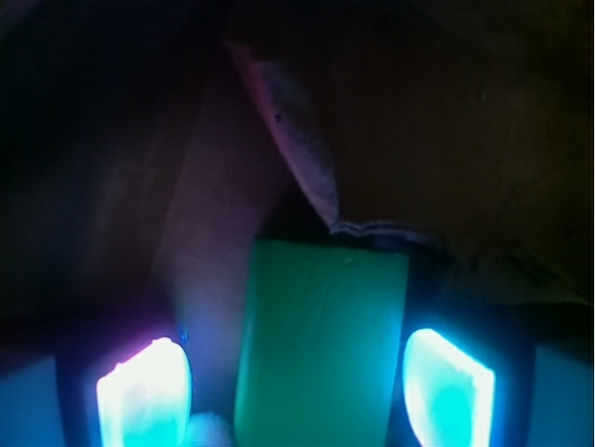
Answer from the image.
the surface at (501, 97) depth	3.1 inches
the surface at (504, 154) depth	3.1 inches
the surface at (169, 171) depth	3.2 inches
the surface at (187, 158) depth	3.2 inches
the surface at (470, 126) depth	3.1 inches
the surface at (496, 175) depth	3.1 inches
